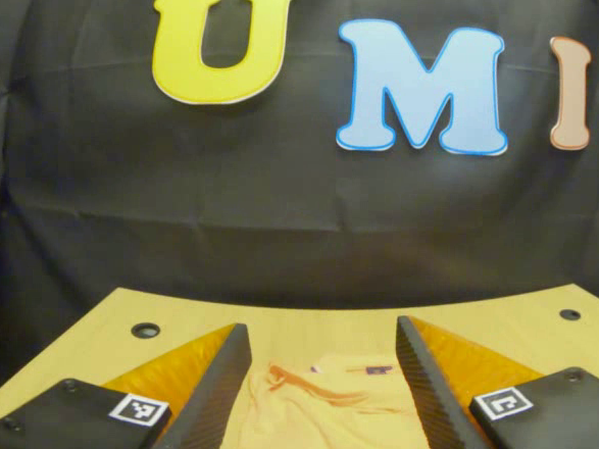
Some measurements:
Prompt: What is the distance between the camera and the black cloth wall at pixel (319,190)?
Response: It's about 64.8 centimeters away.

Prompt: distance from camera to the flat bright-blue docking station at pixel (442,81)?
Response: I don't see any flat bright-blue docking station in this image.

